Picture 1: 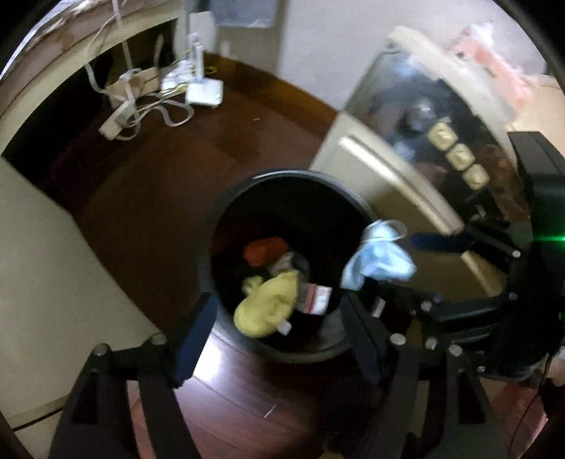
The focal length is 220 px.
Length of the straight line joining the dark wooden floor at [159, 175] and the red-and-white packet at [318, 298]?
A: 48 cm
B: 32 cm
A
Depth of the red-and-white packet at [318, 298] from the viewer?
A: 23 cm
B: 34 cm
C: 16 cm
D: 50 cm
B
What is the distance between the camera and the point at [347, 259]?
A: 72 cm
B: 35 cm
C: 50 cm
B
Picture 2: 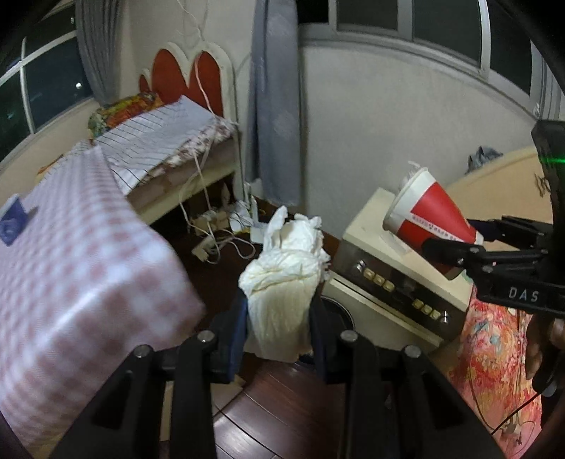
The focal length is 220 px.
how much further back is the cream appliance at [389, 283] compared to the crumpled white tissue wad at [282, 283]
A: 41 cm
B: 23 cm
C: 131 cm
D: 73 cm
A
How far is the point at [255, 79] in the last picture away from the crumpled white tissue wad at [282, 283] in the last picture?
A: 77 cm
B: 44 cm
A
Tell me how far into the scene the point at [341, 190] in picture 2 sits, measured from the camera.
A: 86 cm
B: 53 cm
A
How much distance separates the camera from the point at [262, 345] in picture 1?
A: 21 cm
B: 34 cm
A
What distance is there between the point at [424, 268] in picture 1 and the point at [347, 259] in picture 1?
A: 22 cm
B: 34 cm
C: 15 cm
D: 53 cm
C
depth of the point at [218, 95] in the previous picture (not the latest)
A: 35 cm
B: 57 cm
B
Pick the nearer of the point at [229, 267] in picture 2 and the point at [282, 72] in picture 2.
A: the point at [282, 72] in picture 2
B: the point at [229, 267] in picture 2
A
